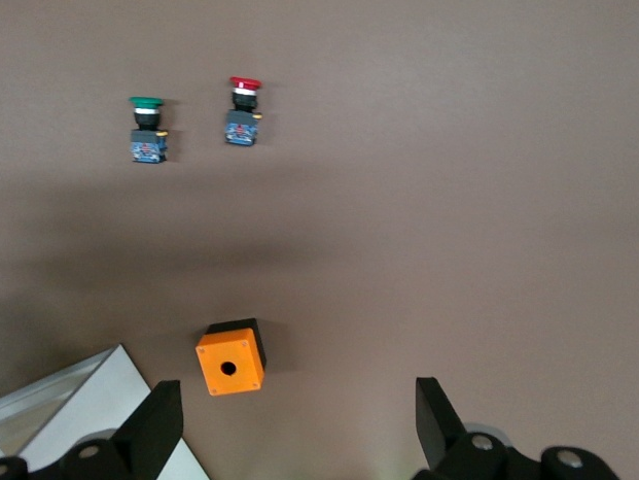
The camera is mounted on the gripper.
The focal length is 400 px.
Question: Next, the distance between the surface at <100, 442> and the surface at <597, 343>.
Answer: Roughly 67.2cm in a straight line.

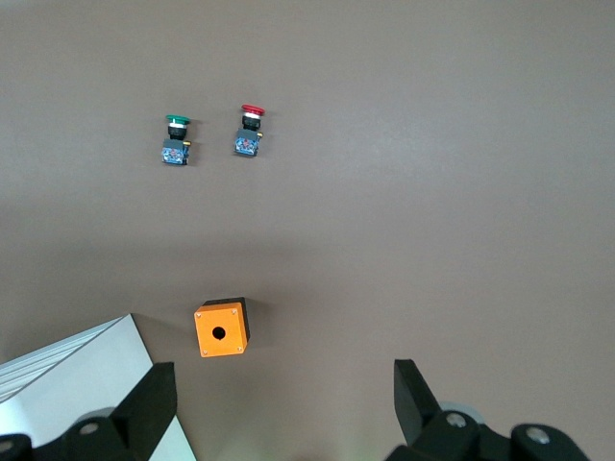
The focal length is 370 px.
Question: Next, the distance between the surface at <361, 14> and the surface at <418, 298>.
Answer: Roughly 48.3cm in a straight line.

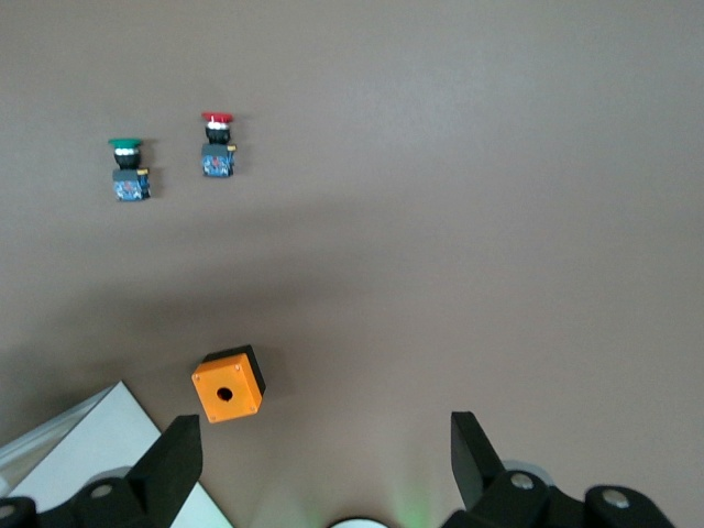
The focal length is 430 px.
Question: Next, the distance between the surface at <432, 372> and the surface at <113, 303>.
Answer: Roughly 48.3cm in a straight line.

